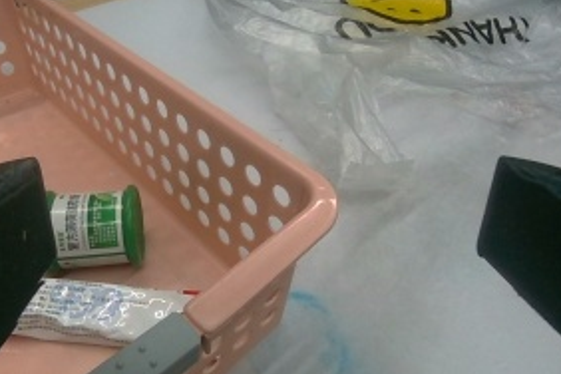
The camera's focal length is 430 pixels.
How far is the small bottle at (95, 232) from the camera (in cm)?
20.0
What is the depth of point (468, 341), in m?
0.195
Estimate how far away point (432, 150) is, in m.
0.292
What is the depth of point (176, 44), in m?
0.391
